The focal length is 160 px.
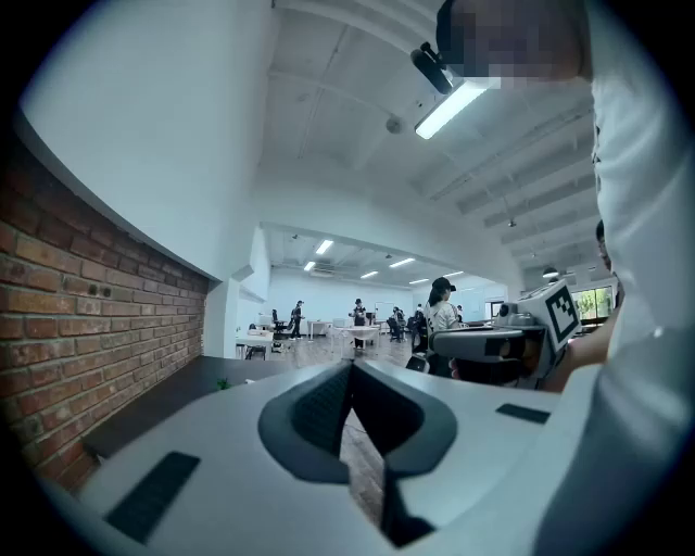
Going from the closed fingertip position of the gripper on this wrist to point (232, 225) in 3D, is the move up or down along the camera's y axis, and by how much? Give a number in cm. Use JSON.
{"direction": "up", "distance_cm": 53.8}

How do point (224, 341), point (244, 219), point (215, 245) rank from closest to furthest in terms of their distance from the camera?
point (215, 245), point (224, 341), point (244, 219)

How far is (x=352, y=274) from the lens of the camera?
5.458 metres

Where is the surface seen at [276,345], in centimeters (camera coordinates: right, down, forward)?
(-204.5, 193.3, 427.9)

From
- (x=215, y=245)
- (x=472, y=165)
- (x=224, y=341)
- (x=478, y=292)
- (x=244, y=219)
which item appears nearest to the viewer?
(x=215, y=245)

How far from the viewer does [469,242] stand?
339.0cm

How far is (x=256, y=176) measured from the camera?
1607 mm

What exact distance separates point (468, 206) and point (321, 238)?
343.6cm

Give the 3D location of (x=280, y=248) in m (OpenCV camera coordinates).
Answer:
(-2.018, -0.909, 4.675)

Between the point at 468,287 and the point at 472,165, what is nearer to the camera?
the point at 472,165

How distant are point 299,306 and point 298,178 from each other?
419.9cm

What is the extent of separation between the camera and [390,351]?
4.615 meters

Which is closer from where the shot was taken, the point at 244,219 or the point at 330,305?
the point at 244,219

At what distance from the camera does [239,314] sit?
240.3cm

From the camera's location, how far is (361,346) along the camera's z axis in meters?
5.016

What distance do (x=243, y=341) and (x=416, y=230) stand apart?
123.19 inches

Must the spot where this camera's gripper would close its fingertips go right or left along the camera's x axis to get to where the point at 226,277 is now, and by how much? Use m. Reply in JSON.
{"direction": "left", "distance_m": 1.099}

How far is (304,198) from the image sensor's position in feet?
5.995

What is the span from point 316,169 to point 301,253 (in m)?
3.400

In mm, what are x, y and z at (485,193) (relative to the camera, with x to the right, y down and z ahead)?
(2827, -1738, 2554)

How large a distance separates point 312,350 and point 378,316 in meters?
2.504

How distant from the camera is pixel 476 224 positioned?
12.195ft

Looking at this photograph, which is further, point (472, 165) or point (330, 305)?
point (330, 305)

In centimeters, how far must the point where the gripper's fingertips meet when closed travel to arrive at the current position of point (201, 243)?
114.7

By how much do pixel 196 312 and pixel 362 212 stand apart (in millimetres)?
2153

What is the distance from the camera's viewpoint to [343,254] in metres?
4.964

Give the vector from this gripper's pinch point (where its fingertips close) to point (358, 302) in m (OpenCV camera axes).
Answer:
(0.347, 0.735, 5.191)
